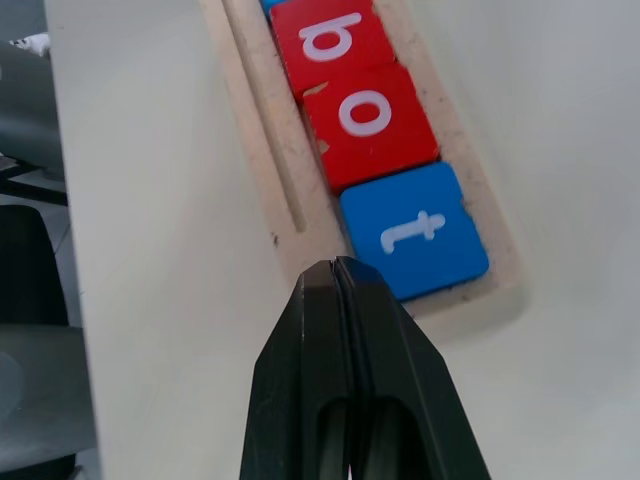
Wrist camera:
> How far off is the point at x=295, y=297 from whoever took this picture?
3.2 inches.
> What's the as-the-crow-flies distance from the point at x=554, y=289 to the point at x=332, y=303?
2.7 inches.
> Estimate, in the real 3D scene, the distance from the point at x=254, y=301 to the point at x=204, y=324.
0.6 inches.
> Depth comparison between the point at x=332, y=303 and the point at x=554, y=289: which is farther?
The point at x=554, y=289.
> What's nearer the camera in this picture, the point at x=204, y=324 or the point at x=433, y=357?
The point at x=433, y=357.
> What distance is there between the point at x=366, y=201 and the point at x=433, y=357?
1.8 inches.
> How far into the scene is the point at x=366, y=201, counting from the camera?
4.0 inches.
